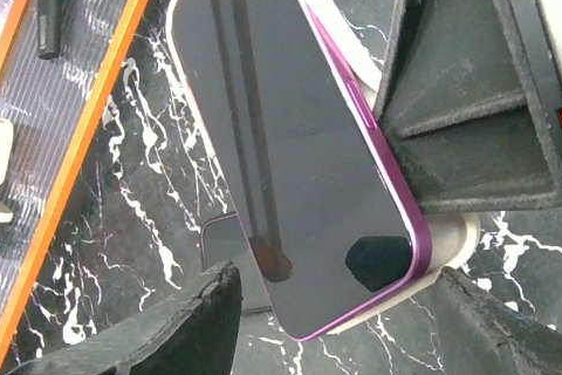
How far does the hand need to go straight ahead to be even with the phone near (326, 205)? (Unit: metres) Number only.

0.018

